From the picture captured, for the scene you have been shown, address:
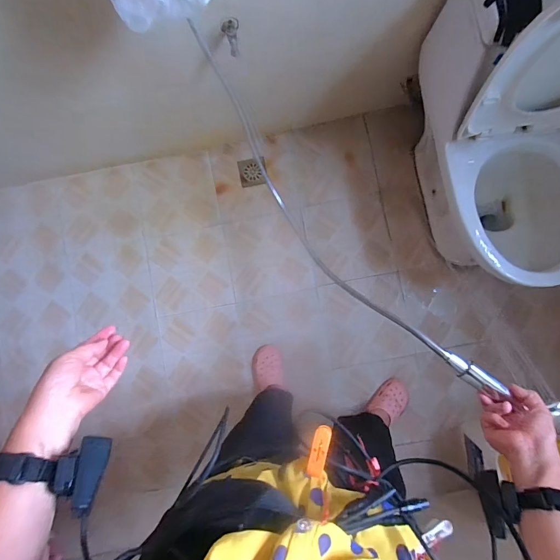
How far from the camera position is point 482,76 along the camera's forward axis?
0.73m

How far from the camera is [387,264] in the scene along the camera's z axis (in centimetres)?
127.9

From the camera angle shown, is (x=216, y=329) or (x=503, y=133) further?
(x=216, y=329)

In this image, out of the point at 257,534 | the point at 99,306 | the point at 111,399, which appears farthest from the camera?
the point at 99,306

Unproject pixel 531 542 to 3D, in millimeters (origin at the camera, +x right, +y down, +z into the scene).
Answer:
(287, 299, 403)

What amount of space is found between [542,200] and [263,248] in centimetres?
89.4

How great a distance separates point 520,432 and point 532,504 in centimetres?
10.4

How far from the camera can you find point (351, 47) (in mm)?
1166

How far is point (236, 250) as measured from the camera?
1323mm

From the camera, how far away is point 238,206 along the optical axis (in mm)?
1333

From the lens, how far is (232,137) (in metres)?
1.38

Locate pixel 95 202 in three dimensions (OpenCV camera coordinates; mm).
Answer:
(-731, -308, 1382)

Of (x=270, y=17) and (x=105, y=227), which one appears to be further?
(x=105, y=227)

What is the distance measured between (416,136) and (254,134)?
1.958 feet

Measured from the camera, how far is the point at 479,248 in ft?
2.93

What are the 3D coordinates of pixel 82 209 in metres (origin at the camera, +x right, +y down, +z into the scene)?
(-0.782, -0.280, 1.381)

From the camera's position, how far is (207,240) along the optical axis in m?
1.32

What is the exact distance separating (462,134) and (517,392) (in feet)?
2.06

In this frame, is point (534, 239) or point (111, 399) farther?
point (111, 399)

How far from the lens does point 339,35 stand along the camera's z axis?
3.751 feet

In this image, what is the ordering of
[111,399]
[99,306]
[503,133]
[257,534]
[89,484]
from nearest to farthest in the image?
[257,534], [89,484], [503,133], [111,399], [99,306]

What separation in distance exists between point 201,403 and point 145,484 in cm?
29.3

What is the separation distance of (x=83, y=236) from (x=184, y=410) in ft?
2.50
